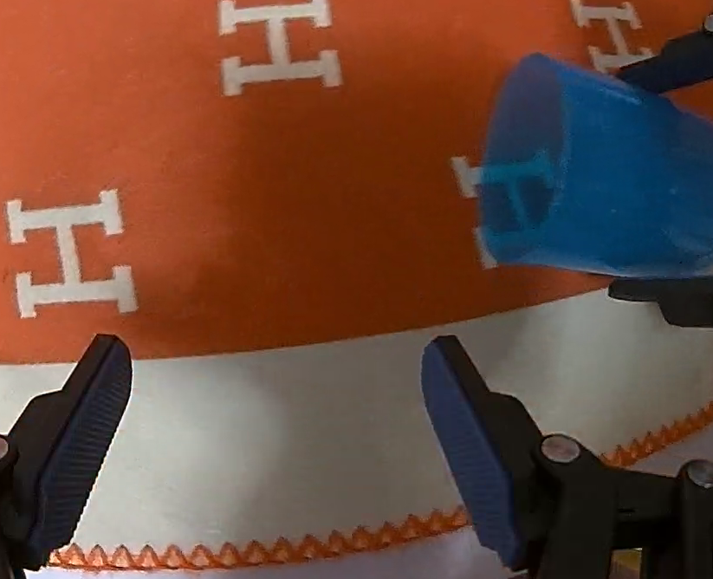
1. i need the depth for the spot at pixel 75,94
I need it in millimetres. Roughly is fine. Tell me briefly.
Estimated at 181 millimetres.
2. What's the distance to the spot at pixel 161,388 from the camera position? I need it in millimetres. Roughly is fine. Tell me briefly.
That's 180 millimetres.
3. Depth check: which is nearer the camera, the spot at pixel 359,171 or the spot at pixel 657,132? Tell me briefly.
The spot at pixel 657,132 is in front.
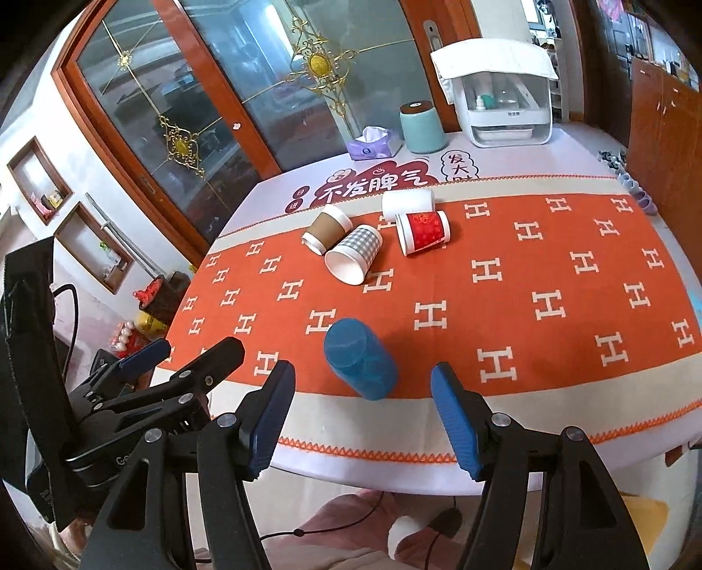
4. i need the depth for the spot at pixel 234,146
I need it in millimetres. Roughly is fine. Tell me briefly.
Estimated at 925 millimetres.
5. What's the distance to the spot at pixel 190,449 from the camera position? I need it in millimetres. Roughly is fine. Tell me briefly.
That's 62 millimetres.
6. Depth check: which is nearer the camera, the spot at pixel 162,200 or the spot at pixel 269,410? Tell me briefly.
The spot at pixel 269,410 is in front.
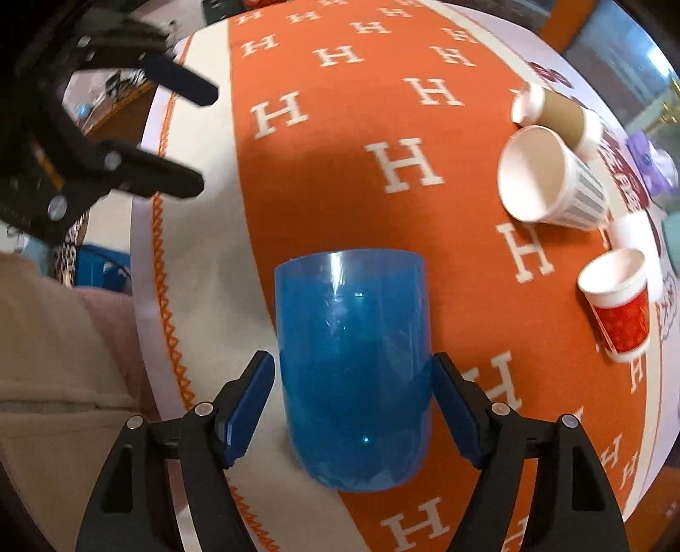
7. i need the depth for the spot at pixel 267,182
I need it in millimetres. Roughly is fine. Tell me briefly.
Estimated at 135 millimetres.
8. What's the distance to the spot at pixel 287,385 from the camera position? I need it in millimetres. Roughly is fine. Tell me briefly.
That's 98 millimetres.
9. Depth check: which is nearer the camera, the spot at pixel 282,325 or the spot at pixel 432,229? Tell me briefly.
The spot at pixel 282,325 is in front.
